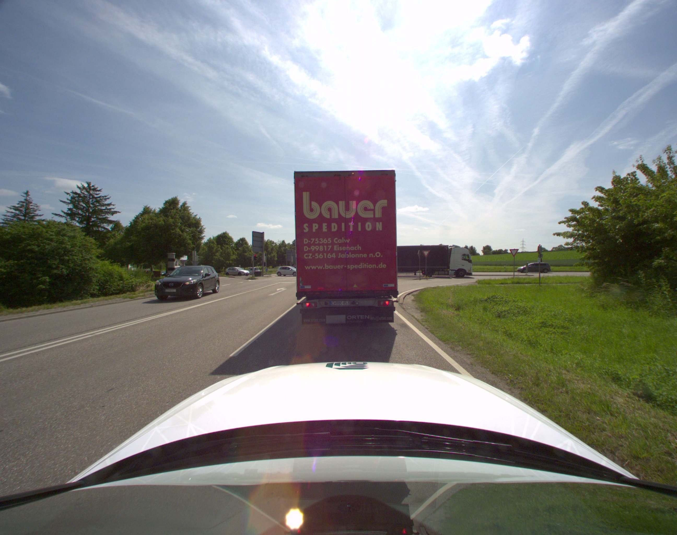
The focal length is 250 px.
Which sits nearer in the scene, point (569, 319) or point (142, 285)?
point (569, 319)

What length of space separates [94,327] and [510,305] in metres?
13.0

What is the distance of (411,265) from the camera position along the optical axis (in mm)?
32454

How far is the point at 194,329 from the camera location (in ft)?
20.6

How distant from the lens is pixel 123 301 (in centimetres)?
1152

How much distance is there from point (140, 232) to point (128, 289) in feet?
45.0

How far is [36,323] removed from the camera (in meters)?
7.32

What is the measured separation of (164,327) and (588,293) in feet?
50.7

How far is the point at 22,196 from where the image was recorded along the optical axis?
45.0 meters

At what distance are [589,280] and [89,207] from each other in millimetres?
71049

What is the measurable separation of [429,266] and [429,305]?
23.9 metres

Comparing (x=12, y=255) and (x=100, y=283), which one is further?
(x=100, y=283)

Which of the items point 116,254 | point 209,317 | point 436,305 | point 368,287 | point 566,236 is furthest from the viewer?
point 116,254

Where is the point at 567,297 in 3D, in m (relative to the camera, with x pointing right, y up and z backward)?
(9.87, -1.35, -11.16)

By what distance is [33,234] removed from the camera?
13.4 meters

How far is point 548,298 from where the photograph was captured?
11443mm

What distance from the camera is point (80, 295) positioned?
14.8 metres

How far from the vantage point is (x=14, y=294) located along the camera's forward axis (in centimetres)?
1219

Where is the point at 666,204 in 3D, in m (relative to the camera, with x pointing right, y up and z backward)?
(8.61, 1.61, -6.75)

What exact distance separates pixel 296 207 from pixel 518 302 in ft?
29.1

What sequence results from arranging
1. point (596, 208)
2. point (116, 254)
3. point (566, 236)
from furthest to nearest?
point (116, 254) → point (566, 236) → point (596, 208)

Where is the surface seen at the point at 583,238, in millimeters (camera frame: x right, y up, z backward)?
(11087, 1271, -11675)

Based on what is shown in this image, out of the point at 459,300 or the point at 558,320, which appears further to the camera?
the point at 459,300
